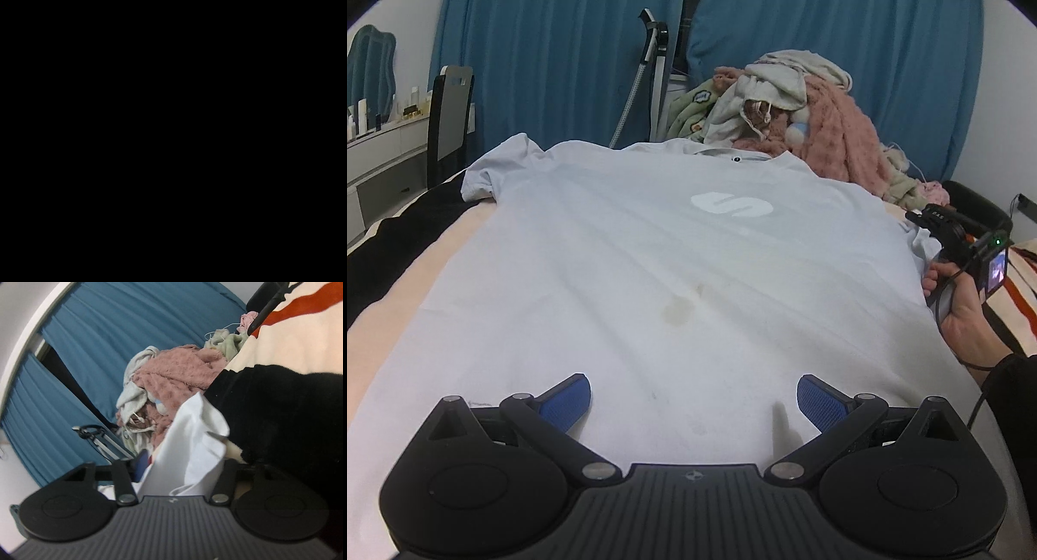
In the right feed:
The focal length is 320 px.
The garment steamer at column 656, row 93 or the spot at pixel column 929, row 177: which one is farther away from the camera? the spot at pixel column 929, row 177
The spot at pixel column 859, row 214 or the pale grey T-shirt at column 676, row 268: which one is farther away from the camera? the spot at pixel column 859, row 214
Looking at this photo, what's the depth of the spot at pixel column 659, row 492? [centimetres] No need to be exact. 5 cm
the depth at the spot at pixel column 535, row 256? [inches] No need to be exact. 10 in
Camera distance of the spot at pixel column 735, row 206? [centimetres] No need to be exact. 38 cm
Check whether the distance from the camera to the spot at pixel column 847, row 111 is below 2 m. yes
